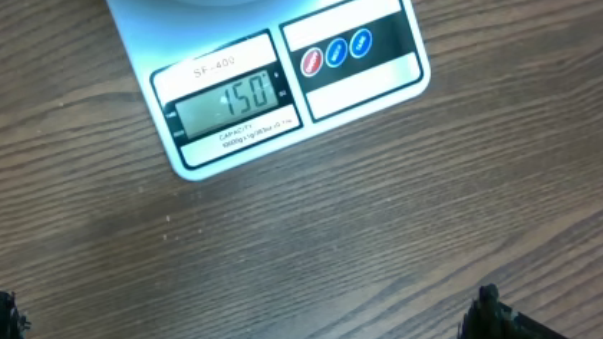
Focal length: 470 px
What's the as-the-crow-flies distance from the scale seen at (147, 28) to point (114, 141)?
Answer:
3 inches
